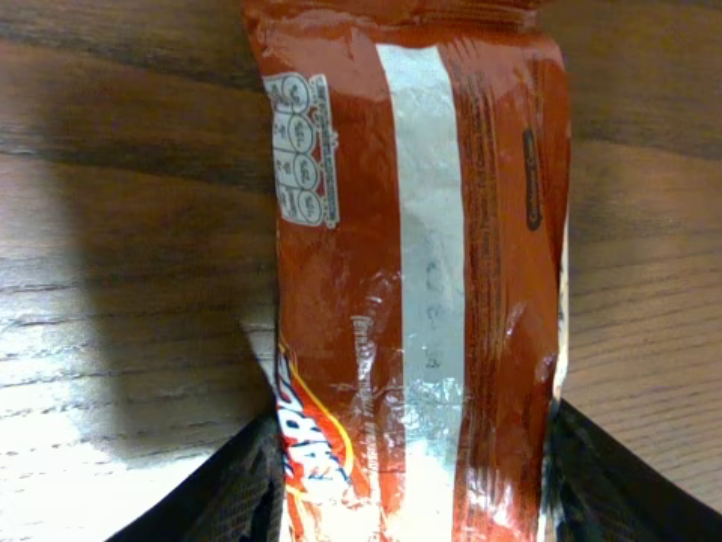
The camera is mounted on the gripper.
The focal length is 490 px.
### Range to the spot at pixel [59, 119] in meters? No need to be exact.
0.07

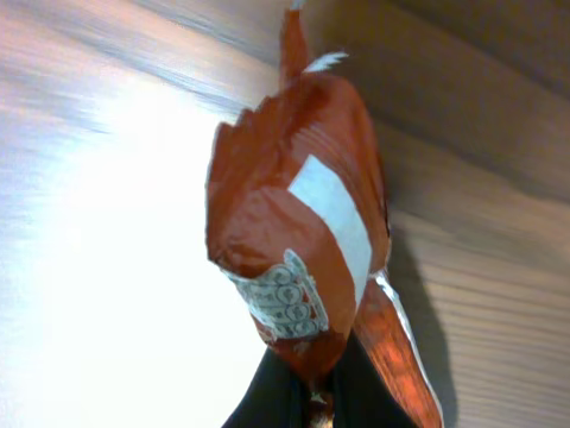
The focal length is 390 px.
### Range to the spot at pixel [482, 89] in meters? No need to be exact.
0.10

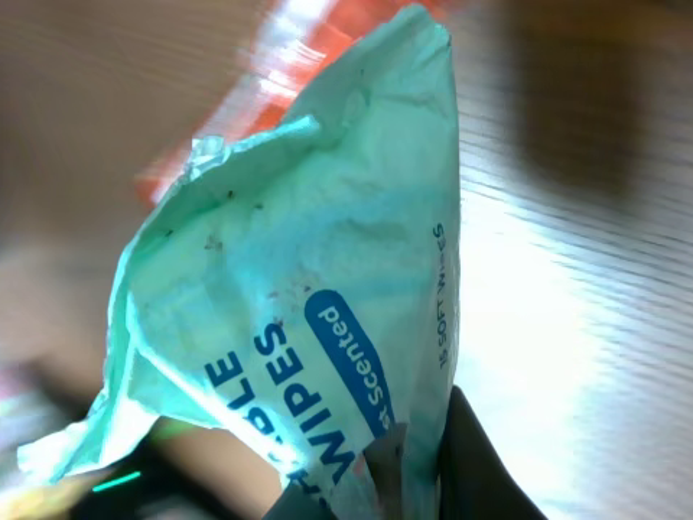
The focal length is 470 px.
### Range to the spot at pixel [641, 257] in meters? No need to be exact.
0.13

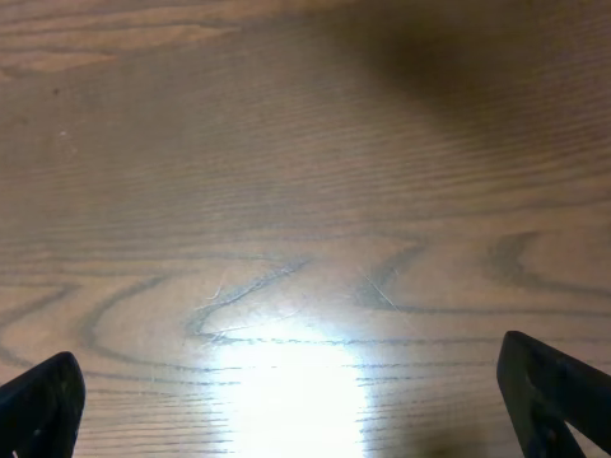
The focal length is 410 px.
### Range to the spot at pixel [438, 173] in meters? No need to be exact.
0.30

